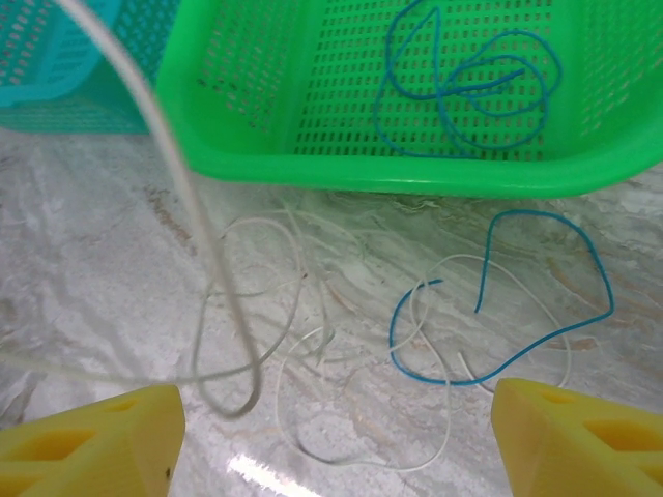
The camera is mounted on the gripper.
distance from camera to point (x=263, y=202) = 30.3 centimeters
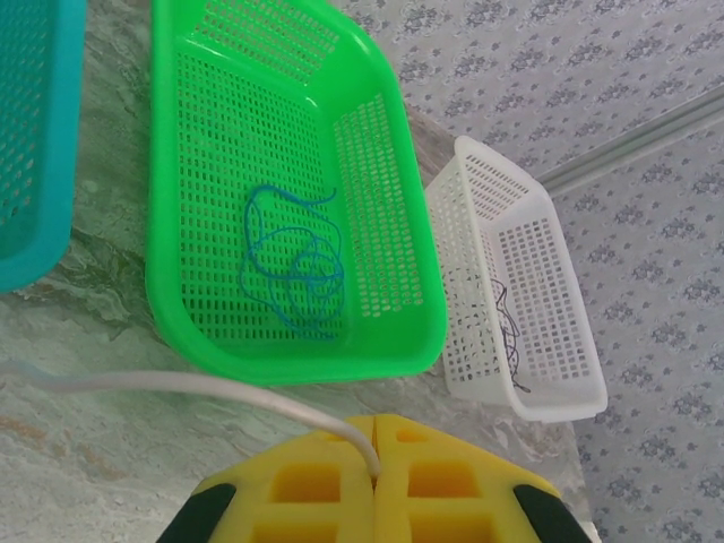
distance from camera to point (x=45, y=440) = 25.9 centimeters
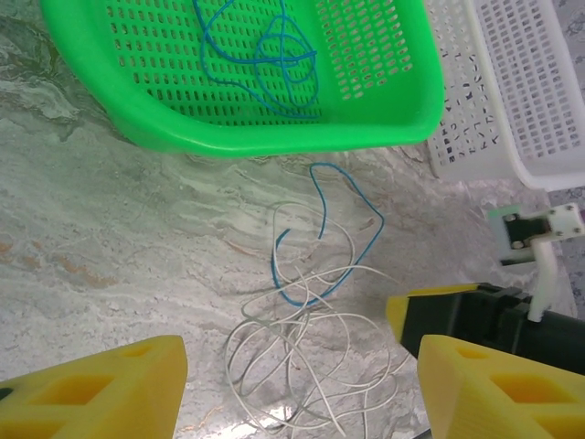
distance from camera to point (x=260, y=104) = 29.2 centimeters
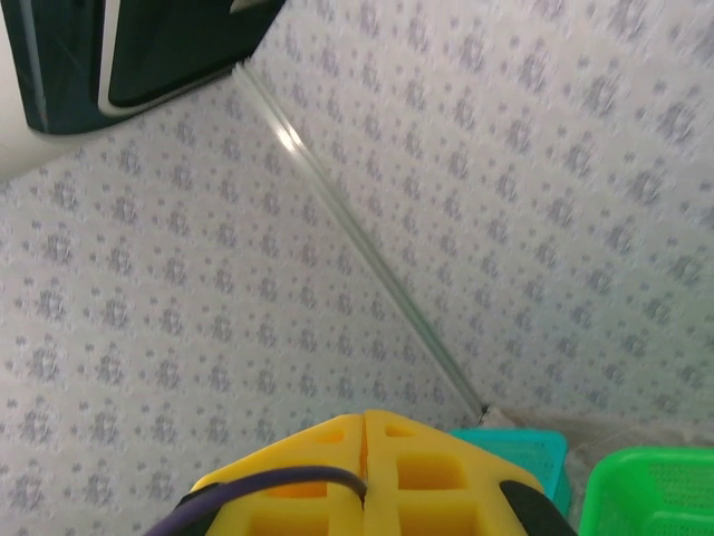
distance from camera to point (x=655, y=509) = 61.5 centimeters
